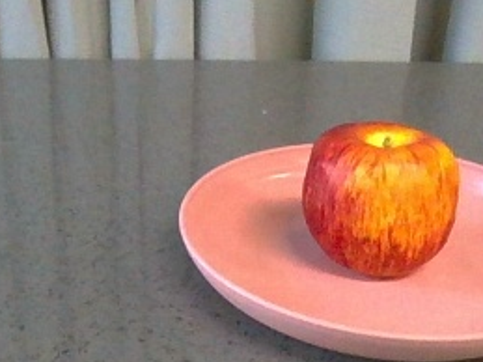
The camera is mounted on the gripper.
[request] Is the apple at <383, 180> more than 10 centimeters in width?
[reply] No
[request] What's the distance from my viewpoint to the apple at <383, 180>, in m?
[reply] It's about 0.318 meters away.
